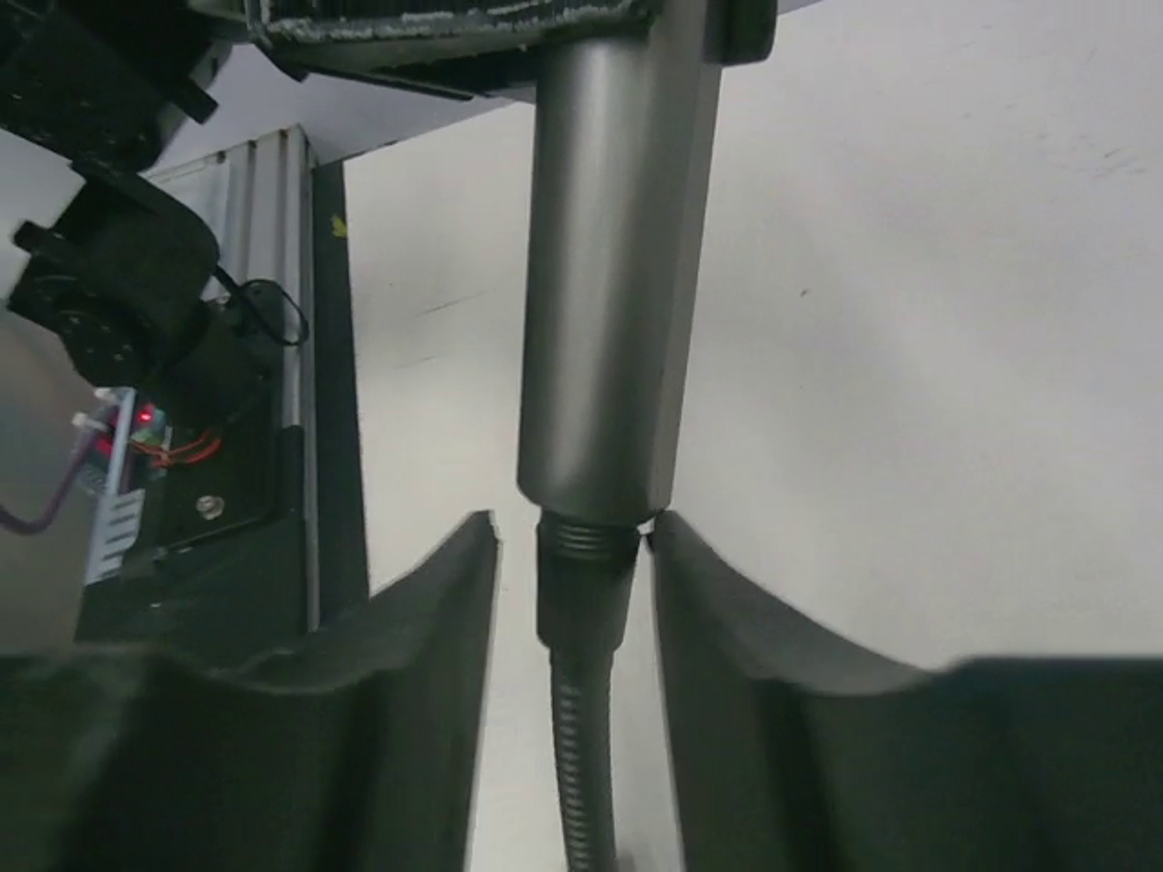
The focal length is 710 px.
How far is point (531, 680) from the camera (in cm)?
31.5
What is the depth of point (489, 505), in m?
0.370
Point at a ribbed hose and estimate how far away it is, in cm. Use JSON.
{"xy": [578, 682], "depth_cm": 14.6}
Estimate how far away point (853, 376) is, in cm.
36.9
